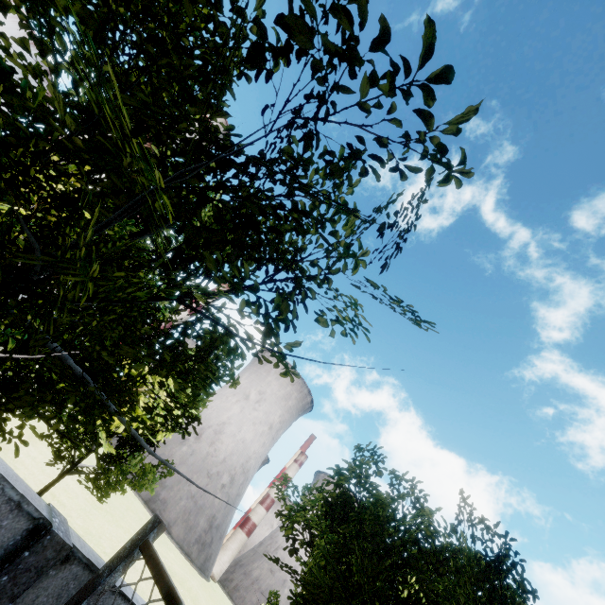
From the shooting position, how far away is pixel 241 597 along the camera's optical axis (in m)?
79.8

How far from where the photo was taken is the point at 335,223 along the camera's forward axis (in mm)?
3795

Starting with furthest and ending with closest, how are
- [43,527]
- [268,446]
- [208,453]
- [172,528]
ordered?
[268,446], [208,453], [172,528], [43,527]

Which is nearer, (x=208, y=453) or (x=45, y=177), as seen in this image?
(x=45, y=177)

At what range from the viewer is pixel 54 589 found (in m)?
1.35

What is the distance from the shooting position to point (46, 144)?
2701mm

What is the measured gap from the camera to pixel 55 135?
141 inches

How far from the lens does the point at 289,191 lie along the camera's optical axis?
3594mm

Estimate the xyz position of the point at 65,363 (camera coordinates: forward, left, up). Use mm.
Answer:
(3189, 2497, -643)

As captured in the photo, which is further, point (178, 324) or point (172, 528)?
point (172, 528)

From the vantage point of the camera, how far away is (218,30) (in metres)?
3.12

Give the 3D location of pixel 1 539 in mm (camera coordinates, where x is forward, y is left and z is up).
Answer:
(1245, 1239, -975)

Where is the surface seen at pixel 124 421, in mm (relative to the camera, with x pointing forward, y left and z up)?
(2834, 1669, -1111)

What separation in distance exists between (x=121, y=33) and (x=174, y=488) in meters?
71.1

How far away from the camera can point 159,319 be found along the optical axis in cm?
556

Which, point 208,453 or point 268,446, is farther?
point 268,446

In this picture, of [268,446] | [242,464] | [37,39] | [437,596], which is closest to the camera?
[37,39]

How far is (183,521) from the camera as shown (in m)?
56.7

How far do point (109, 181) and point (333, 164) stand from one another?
7.15 ft

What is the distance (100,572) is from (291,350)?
98.8 inches

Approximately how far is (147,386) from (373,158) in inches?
182

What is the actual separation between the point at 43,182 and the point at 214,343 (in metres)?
2.85

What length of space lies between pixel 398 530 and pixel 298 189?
868 cm
